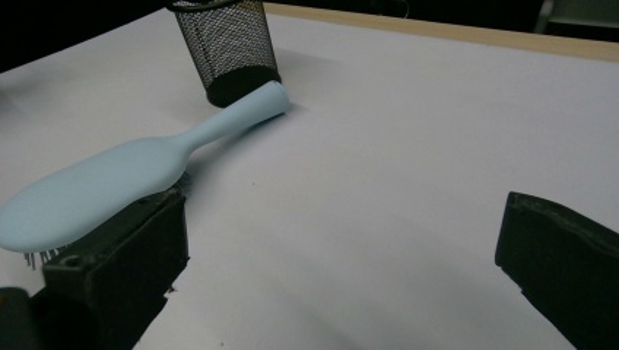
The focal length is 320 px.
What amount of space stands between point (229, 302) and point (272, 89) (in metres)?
0.184

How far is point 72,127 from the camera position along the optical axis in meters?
0.351

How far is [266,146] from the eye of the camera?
10.72 inches

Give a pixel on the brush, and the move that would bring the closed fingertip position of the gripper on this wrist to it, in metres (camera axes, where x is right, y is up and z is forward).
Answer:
(137, 175), offset (-0.123, 0.006, 0.099)

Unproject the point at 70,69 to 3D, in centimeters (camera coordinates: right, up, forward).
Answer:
(-36.8, 16.3, 48.6)

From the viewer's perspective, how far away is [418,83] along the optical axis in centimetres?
30.2

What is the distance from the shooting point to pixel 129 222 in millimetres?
69

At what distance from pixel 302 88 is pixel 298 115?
0.163ft

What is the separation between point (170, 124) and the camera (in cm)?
32.2

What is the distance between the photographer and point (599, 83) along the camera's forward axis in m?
0.258

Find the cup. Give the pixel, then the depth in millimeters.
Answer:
[225, 47], 285 millimeters

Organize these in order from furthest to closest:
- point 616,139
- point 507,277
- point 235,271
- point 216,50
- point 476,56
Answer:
point 476,56, point 216,50, point 616,139, point 235,271, point 507,277

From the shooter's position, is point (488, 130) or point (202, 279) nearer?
point (202, 279)

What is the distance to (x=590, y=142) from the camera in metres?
0.213

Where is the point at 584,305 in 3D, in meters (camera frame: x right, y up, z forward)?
(0.056, -0.027, 0.064)

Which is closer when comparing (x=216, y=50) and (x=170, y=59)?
(x=216, y=50)

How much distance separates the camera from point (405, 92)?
0.968ft

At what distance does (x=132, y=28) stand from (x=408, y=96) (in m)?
0.555

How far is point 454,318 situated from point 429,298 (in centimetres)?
1.4
